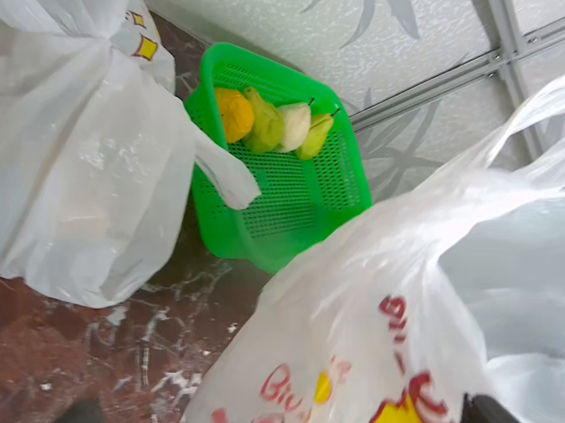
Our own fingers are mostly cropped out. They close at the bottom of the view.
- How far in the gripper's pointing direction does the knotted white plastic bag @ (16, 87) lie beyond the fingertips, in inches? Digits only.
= 7.4
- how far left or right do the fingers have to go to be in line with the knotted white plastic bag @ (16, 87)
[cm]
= left 16.7
